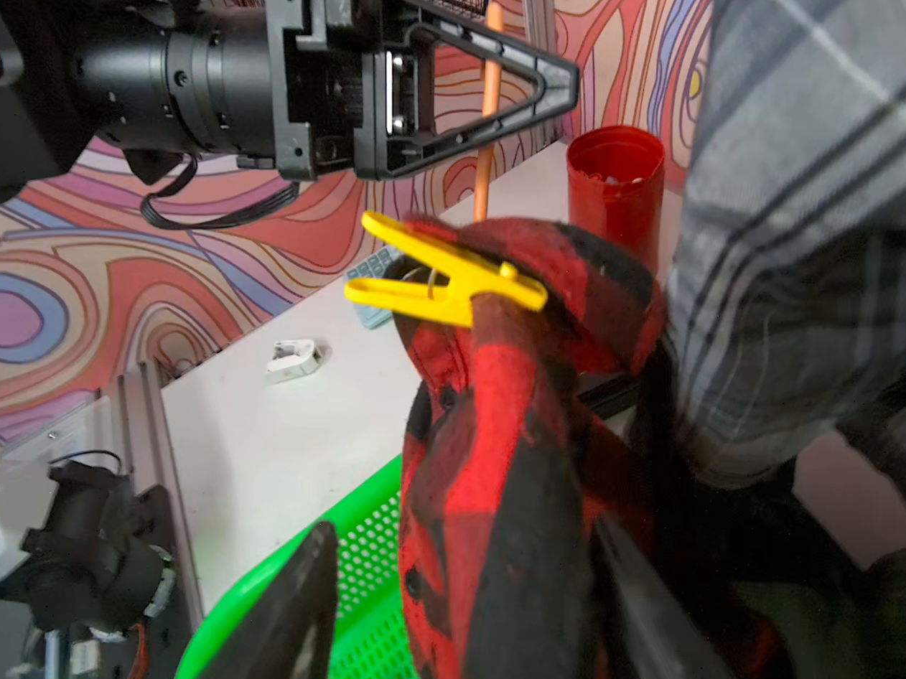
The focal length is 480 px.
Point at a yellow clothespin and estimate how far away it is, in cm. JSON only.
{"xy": [441, 303], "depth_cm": 14.2}
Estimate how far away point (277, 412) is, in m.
0.56
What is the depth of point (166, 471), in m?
0.54
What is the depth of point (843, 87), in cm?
7.8
